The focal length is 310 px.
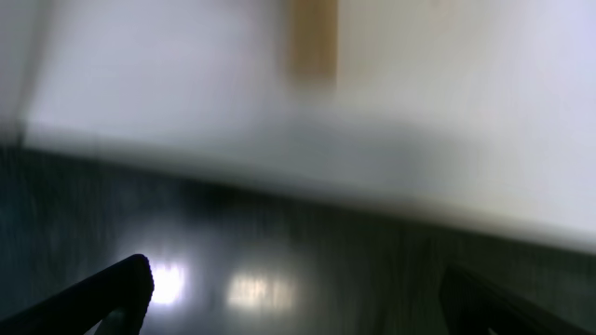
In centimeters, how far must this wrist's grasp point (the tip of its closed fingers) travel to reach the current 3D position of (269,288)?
10.6

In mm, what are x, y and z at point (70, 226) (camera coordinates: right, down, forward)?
(-126, 31, 169)

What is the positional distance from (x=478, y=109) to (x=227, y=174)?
0.168m

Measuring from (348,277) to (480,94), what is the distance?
150mm

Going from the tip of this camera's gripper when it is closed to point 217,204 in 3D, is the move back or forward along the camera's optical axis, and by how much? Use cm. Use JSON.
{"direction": "forward", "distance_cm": 8.6}

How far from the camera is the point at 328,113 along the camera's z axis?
0.195 metres

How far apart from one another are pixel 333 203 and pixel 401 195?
0.158 ft

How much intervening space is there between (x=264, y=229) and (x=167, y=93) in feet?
0.326

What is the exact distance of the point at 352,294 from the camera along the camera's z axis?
0.676 ft

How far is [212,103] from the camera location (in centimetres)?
18.1

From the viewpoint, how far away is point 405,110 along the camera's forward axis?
202 millimetres

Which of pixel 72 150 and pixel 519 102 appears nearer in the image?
pixel 72 150

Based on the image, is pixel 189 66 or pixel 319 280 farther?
pixel 319 280

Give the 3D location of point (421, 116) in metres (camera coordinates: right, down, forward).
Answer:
(0.083, -0.036, 0.203)

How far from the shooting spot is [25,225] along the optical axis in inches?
6.49

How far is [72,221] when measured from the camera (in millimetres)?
169

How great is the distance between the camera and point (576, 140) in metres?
0.200

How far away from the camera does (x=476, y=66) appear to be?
197mm

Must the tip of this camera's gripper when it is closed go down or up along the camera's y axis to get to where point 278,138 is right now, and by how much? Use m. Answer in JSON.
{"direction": "up", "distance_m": 0.051}

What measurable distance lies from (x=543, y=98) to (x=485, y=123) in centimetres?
3.8

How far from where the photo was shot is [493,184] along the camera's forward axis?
0.211 metres

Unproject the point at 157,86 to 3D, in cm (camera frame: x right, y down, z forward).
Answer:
(-8.0, -4.9, 17.5)

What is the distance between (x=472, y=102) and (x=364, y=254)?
12.4cm

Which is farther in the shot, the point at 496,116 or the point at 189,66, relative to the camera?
the point at 496,116

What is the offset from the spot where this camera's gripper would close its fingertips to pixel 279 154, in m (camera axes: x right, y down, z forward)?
(-0.011, -0.041, 0.092)
